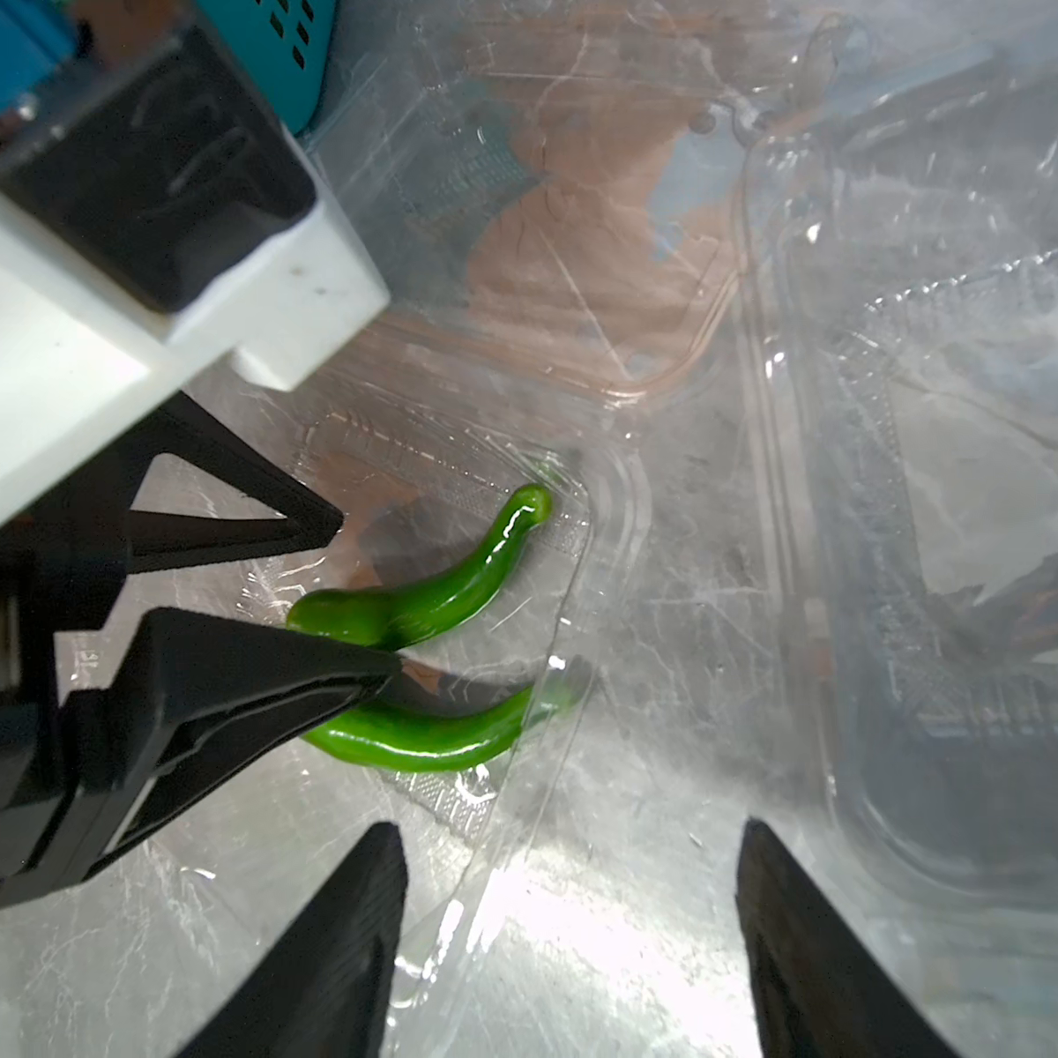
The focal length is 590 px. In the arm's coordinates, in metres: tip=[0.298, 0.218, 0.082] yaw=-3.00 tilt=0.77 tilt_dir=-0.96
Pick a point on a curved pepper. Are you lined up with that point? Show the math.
Curved pepper: at (382, 736)
Where the gripper would land if it went straight down: (679, 775)
Error right in the picture ≈ -0.091 m
Error up in the picture ≈ 0.005 m
Picture right, in the arm's axes = (cos(yaw), sin(yaw)) = (cos(-3.00), sin(-3.00)) = (-0.990, -0.141)
Picture up, in the arm's axes = (-sin(yaw), cos(yaw)) = (0.141, -0.990)
Move = error right · picture right + error up · picture up = -0.091 · (-0.990, -0.141) + 0.005 · (0.141, -0.990) = (0.091, 0.008) m
Target = tip + move = (0.298, 0.218) + (0.091, 0.008) = (0.389, 0.226) m
Distance to move = √(0.091² + 0.008²) = 0.091 m
Lined up (within 0.02 m)? 0.091 ≥ 0.02, so no
